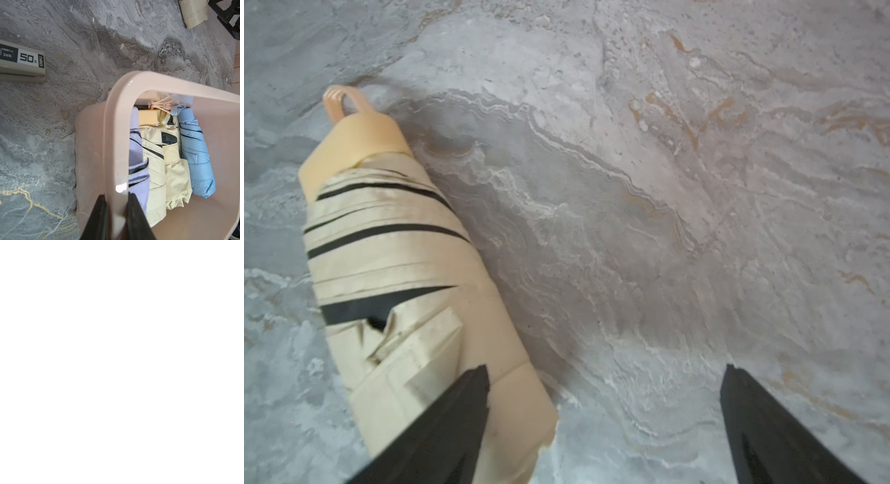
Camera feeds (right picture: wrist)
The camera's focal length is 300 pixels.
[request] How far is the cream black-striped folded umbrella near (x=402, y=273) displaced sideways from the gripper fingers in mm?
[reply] 76 mm to the left.
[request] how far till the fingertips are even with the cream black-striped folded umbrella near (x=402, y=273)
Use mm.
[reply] 27 mm.
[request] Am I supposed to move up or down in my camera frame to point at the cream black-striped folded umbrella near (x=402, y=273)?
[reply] Up.
